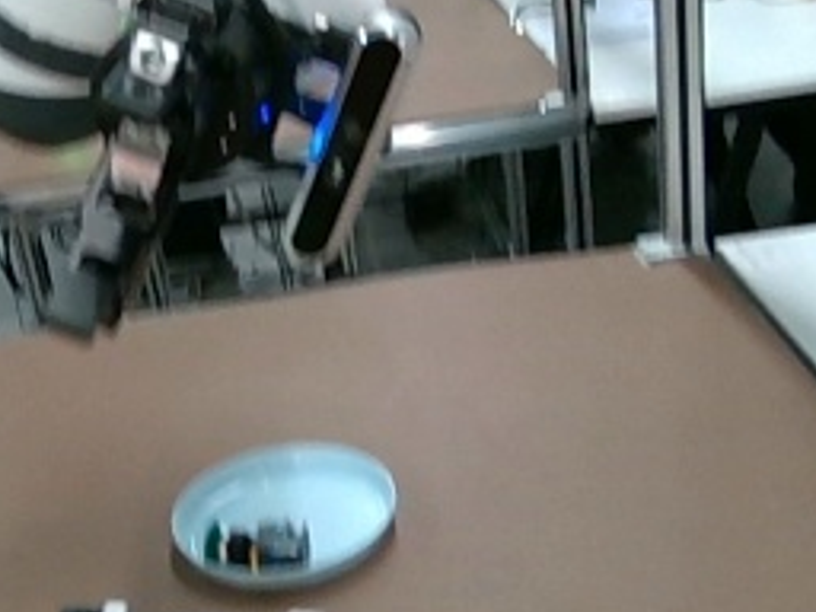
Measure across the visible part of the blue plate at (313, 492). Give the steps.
Physical size ≈ 18.1 cm
Opposite edges: (173, 519), (393, 519)
Apparent size = 393 - 173 = 220 px
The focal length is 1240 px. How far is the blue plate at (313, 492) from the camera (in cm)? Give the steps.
Distance from the camera = focal length · physical size / apparent size = 1240 · 18.1 / 220 = 102.0 cm
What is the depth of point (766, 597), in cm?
84.1
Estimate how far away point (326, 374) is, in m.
1.259
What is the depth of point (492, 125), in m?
2.046
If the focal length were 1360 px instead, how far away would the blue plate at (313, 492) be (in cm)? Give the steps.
Distance from the camera = focal length · physical size / apparent size = 1360 · 18.1 / 220 = 111.9 cm
